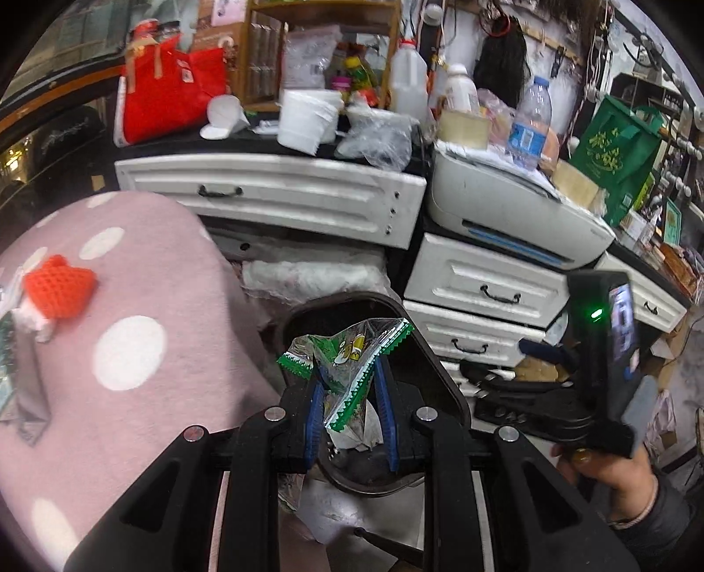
How far back from the lens is the surface at column 445, row 306?
Answer:
The surface at column 445, row 306 sits about 62 cm away.
am i right that the surface at column 284, row 320 is further from camera than the surface at column 469, row 258
(Y/N)
Answer:
N
What is the true 3D distance from the surface at column 474, row 452 to the surface at column 469, row 258?
Answer:
Somewhere around 50 cm.
